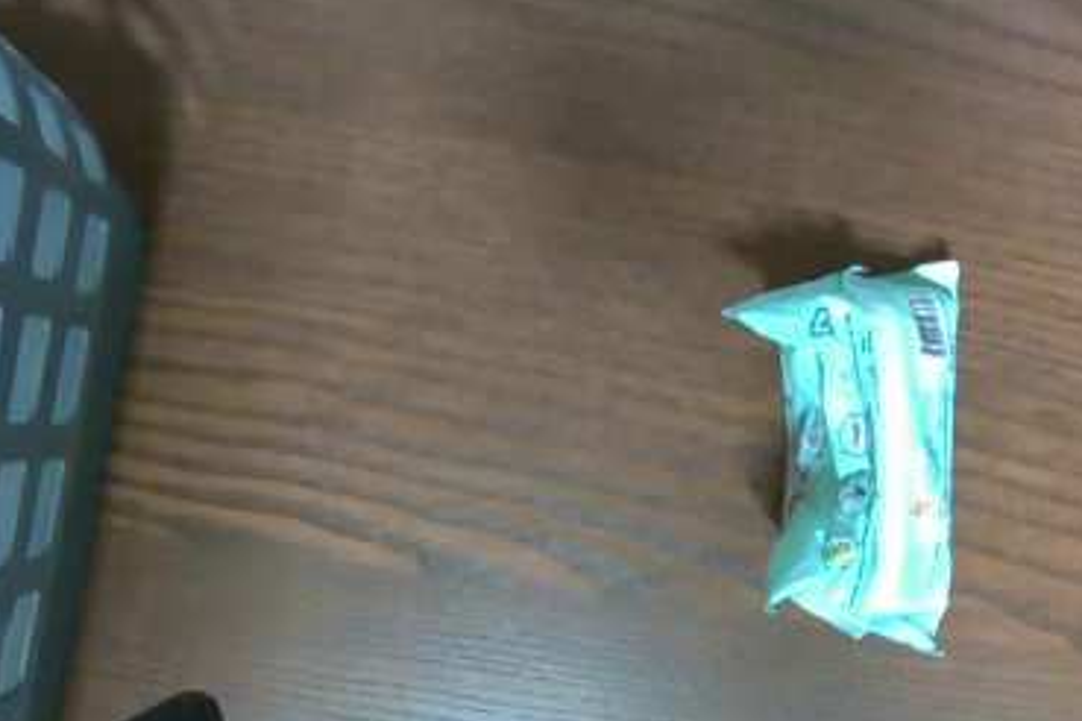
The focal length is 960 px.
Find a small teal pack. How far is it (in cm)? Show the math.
Pixel: (860, 326)
Opposite edges: (841, 274), (841, 628)
Span in pixels = 628 − 274 = 354 px
True span ≈ 10.7 cm
Distance = focal length × true span ÷ span in pixels = 960 × 10.7 ÷ 354 = 29.0 cm
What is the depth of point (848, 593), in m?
0.280
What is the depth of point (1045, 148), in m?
0.332
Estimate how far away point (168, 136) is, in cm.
31.5
